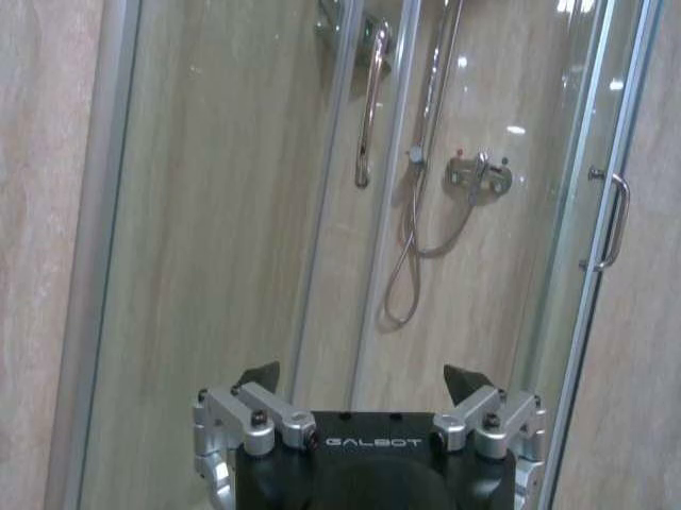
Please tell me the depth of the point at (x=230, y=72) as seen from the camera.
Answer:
Approximately 602 millimetres.
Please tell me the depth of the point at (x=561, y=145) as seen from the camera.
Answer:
Approximately 1065 millimetres.
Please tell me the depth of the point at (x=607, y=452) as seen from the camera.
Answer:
Approximately 1019 millimetres.
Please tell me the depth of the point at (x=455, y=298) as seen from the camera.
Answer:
Approximately 1149 millimetres.
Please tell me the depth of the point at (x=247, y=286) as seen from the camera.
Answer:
Approximately 924 millimetres.
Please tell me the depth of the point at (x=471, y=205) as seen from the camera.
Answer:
Approximately 1142 millimetres.
